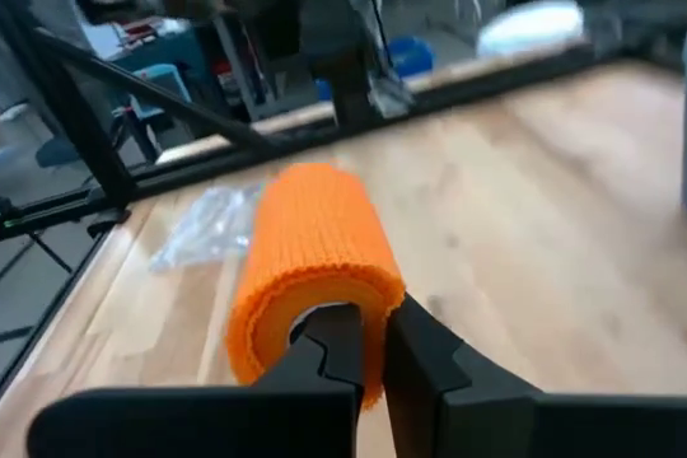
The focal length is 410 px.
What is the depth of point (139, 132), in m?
2.252
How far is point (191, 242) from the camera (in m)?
0.462
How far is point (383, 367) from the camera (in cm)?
9.1
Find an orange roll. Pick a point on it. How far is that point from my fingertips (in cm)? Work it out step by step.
Where the fingertips would meet: at (371, 301), depth: about 10.9 cm
Orange roll: at (319, 261), depth: about 8.9 cm
Ahead = object depth - fingertip depth = 8.9 - 10.9 = -2.0 cm
Right of the fingertips: about -1.3 cm
Down from the fingertips: about -1.2 cm
Distance = sqrt(ahead^2 + right^2 + down^2) = sqrt((-2.0)^2 + (-1.3)^2 + (-1.2)^2) = 2.7 cm
